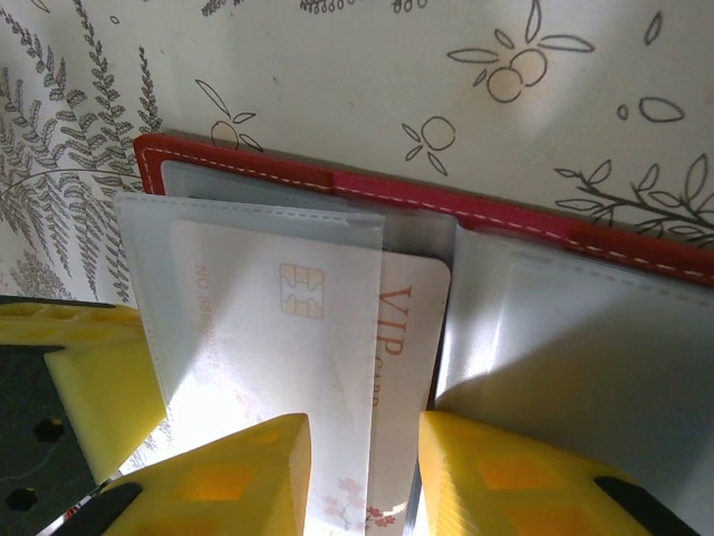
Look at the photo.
Along the viewing direction, how far away is the white card at <335, 369>? Roughly is fine.
~95 mm.

Checking: how far is point <13, 238> from my camera right now? Roughly is fine.
~198 mm.

So how far away from us is point <644, 477> in this picture? Roughly is fine.
~72 mm.

Estimate depth: point <312, 171>. Roughly is fine.
~88 mm.

How far is the white card at <335, 369> from point <527, 94>? Roughly is fine.
~64 mm.

How far from the camera would you say point <47, 211> is? Roughly is fine.
~167 mm.

